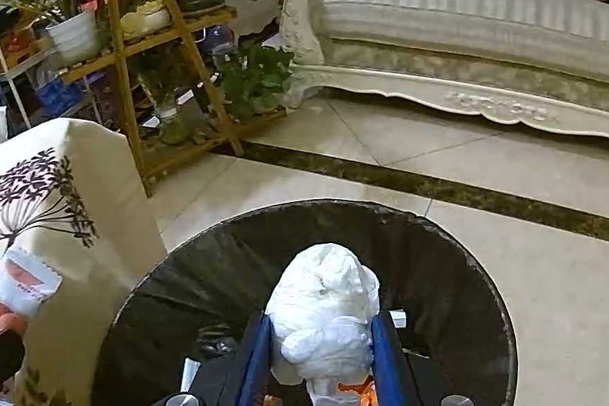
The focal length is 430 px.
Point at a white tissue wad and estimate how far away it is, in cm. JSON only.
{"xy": [322, 305], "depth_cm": 11.5}
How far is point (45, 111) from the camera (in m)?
1.220
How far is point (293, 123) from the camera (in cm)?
155.7
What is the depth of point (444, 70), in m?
1.295
